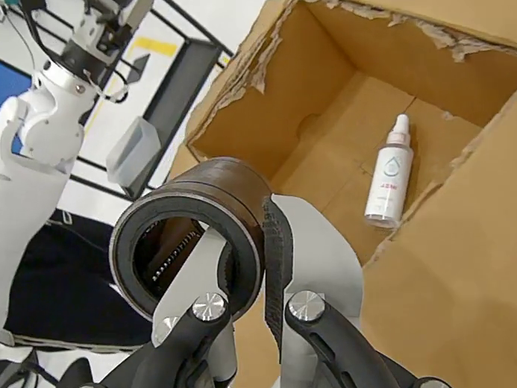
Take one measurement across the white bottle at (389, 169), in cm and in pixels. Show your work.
True size ~ 4.1 cm
Edges: (375, 166), (409, 174)
Apparent size = sqrt((409 - 375)**2 + (174 - 166)**2) = 35 px
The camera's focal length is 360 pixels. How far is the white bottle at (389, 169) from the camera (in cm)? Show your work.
Depth = focal length * true size / apparent size = 360 * 4.1 / 35 = 42.2 cm
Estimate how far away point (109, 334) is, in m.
0.819
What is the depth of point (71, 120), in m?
0.501
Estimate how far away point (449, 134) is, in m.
0.412
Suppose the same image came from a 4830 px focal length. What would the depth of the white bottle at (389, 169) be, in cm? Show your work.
Depth = focal length * true size / apparent size = 4830 * 4.1 / 35 = 565.8 cm
